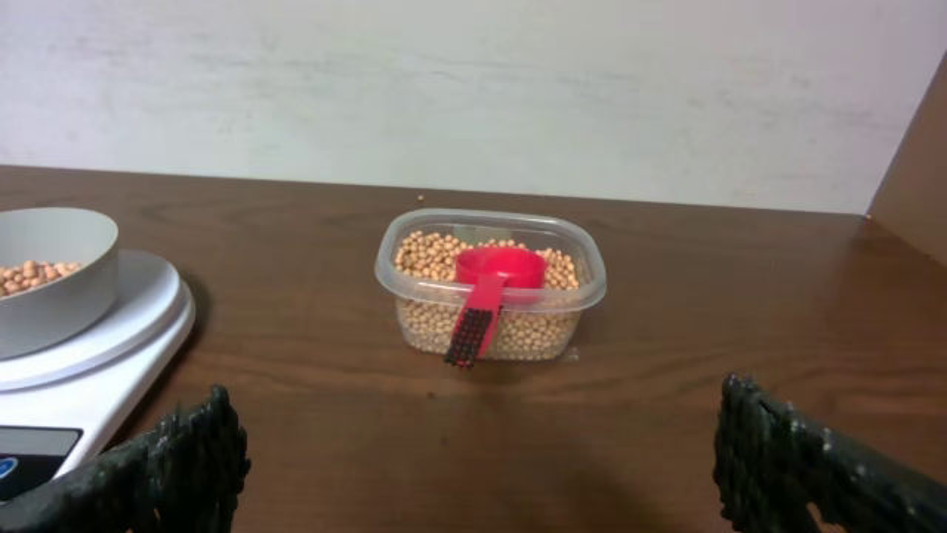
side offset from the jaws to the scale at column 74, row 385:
23.3 cm to the left
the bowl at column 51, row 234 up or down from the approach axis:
down
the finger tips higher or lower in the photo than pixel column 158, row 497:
higher
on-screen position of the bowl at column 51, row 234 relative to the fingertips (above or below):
above
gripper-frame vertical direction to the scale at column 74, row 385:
down
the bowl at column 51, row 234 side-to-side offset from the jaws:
29.0 cm to the left
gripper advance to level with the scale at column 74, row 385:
15.1 cm
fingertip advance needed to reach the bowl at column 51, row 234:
23.3 cm
